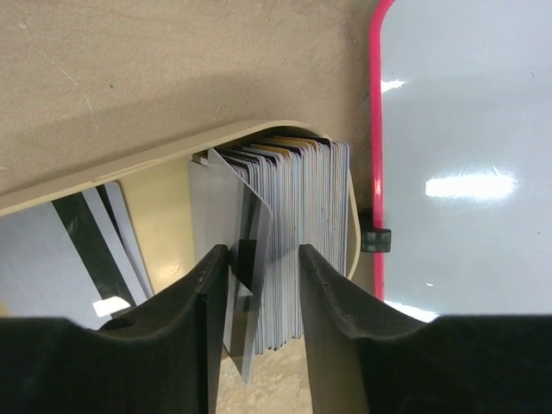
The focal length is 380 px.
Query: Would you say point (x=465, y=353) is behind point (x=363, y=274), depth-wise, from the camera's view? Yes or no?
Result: No
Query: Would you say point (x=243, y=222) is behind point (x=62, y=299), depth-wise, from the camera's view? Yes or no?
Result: No
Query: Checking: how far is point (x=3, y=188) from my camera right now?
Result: 0.158 meters
